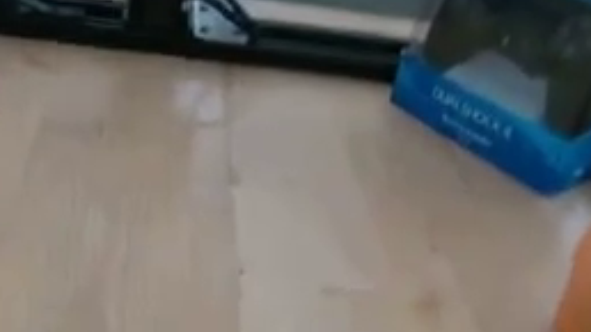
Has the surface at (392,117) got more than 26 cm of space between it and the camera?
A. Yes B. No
A
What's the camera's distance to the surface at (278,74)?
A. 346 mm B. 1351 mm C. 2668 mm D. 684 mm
D
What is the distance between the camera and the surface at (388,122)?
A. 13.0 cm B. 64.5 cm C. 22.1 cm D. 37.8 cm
B
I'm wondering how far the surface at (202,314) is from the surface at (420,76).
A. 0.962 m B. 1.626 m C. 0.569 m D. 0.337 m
D
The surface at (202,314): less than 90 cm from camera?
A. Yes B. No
A
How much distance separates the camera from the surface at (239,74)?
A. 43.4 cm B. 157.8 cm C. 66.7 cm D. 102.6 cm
C
